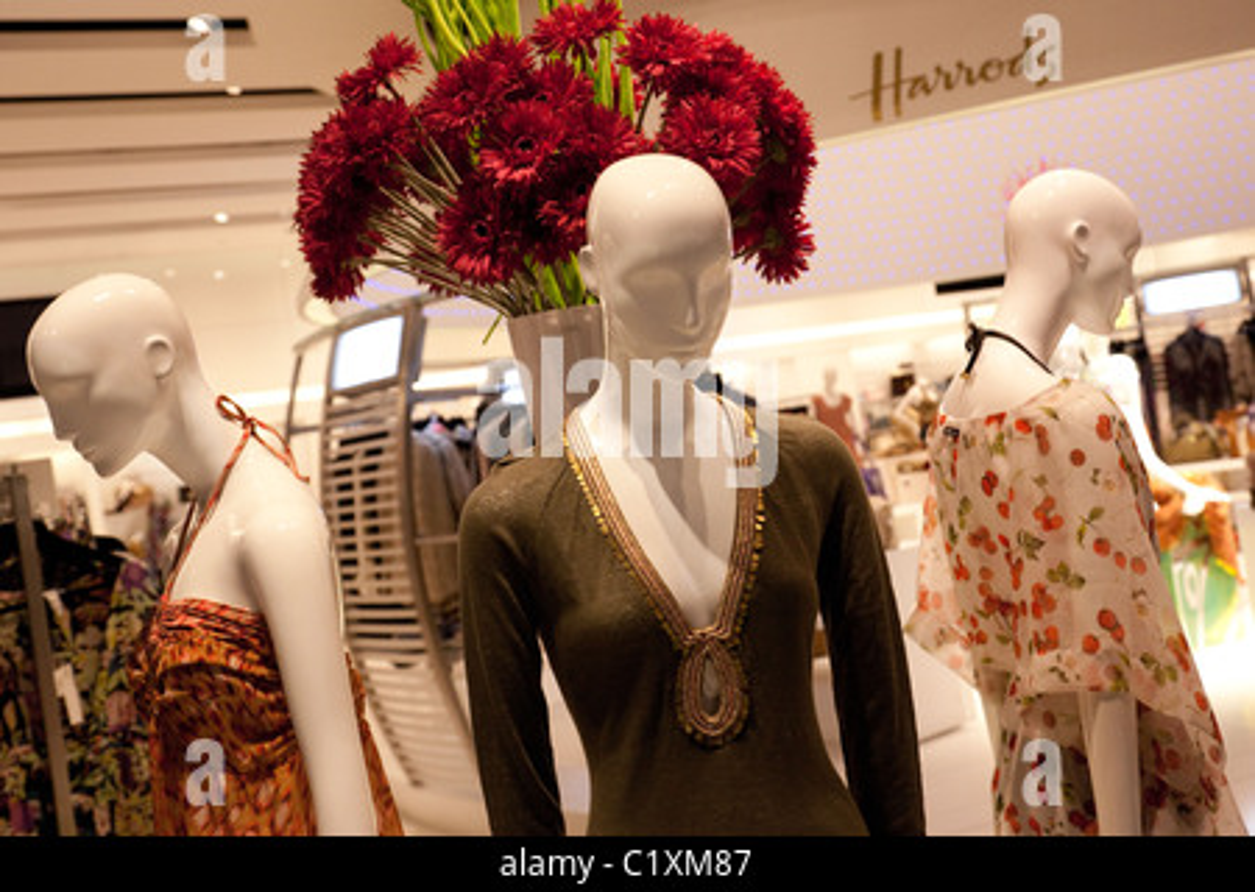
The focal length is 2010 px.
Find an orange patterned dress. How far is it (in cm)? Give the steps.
Position in the image: (227, 714)
Edge pixels: (221, 402), (260, 832)
Apparent size = sqrt((260 - 221)**2 + (832 - 402)**2) = 432 px
Actual size ~ 52.6 cm
Depth = focal length * actual size / apparent size = 2010 * 52.6 / 432 = 244.7 cm
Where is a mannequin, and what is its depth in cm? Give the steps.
Position in the image: (679, 572)
Edge pixels: (617, 165), (723, 829)
Apparent size = sqrt((723 - 617)**2 + (829 - 165)**2) = 672 px
Actual size ~ 73.2 cm
Depth = focal length * actual size / apparent size = 2010 * 73.2 / 672 = 218.9 cm
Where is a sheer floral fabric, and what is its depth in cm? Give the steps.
Position in the image: (1063, 609)
Edge pixels: (997, 419), (1147, 832)
Apparent size = sqrt((1147 - 997)**2 + (832 - 419)**2) = 439 px
Actual size ~ 58.9 cm
Depth = focal length * actual size / apparent size = 2010 * 58.9 / 439 = 269.7 cm
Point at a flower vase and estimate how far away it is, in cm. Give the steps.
Position in the image: (556, 366)
Edge pixels: (542, 452), (567, 308)
Apparent size = sqrt((567 - 542)**2 + (452 - 308)**2) = 146 px
Actual size ~ 17.8 cm
Depth = focal length * actual size / apparent size = 2010 * 17.8 / 146 = 245.1 cm
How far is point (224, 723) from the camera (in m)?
2.447
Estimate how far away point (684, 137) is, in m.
2.318
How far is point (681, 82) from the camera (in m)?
2.404
